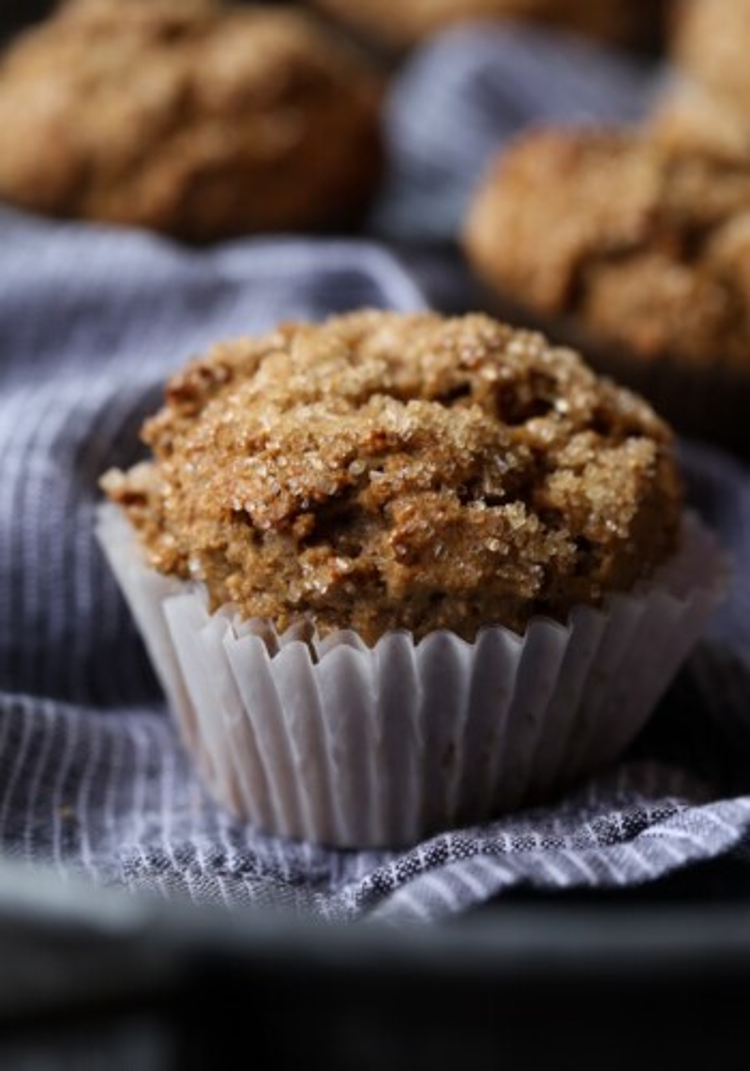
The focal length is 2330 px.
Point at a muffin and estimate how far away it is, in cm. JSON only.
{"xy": [403, 570], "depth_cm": 25.5}
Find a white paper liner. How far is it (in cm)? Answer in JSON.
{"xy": [410, 703], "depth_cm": 26.5}
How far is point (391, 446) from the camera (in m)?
0.26
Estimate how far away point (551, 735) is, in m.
0.28
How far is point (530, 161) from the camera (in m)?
0.39
